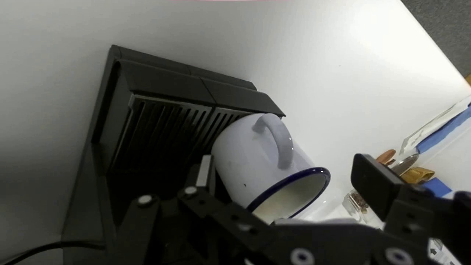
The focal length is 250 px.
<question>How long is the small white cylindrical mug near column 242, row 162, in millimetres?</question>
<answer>117</answer>
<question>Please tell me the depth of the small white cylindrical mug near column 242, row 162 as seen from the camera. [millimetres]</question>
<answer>212</answer>
